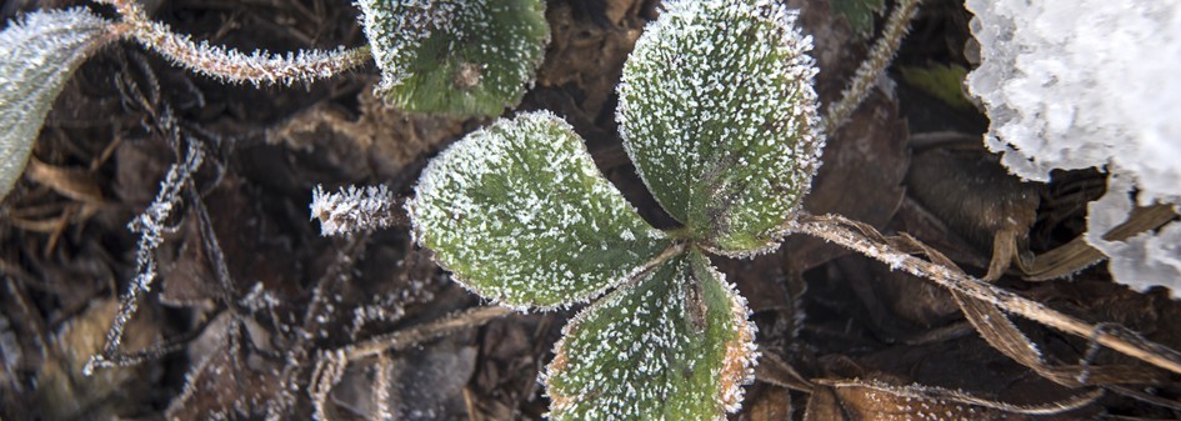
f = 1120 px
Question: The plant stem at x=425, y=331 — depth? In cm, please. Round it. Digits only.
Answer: 18

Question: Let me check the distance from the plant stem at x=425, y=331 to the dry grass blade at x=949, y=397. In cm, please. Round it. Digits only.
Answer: 8

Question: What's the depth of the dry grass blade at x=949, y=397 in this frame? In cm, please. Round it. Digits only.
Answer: 16

